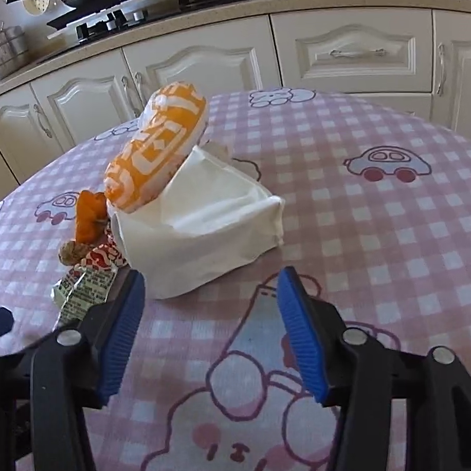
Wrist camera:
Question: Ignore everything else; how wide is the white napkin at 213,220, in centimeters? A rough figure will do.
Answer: Probably around 8 cm.

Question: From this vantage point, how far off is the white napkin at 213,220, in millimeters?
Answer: I'd say 167 mm.

